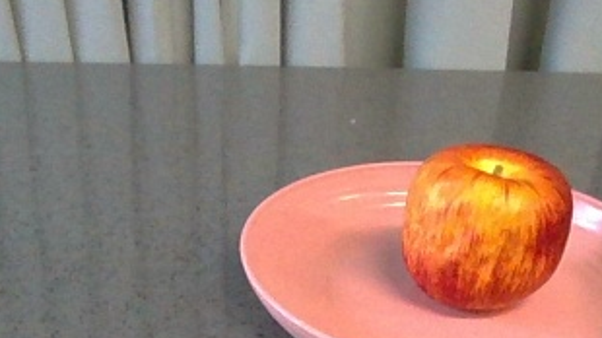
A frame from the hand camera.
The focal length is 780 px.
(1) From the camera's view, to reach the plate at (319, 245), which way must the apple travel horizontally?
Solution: left
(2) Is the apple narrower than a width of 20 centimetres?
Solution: yes
